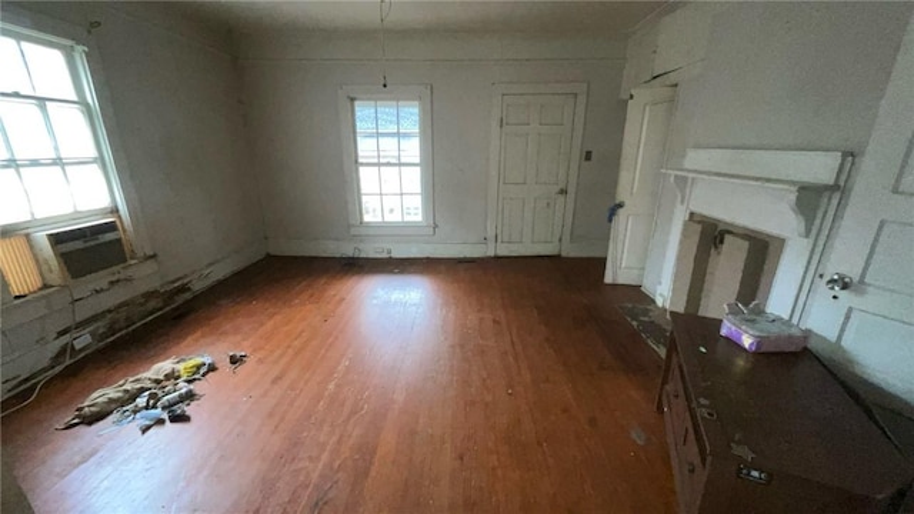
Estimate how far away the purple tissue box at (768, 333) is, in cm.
143.0
